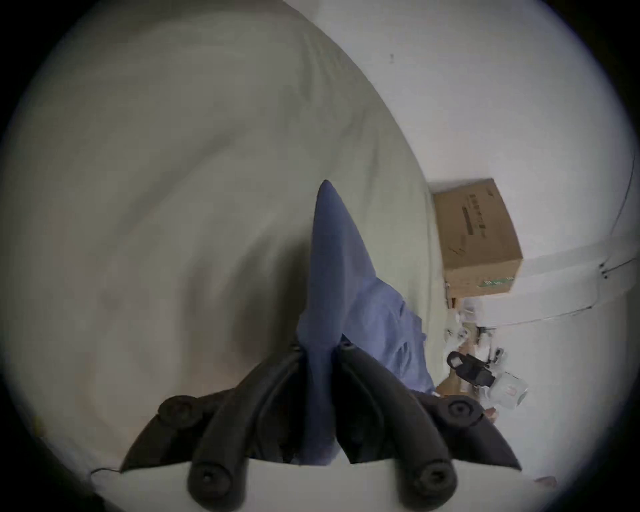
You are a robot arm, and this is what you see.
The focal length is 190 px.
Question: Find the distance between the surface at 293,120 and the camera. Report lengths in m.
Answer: 0.189

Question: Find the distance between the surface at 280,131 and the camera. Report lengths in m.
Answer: 0.172

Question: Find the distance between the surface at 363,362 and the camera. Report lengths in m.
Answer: 0.073

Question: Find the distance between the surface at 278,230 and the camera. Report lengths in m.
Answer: 0.155

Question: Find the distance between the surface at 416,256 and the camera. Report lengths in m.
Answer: 0.457

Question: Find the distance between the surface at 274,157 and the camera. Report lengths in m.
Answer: 0.162

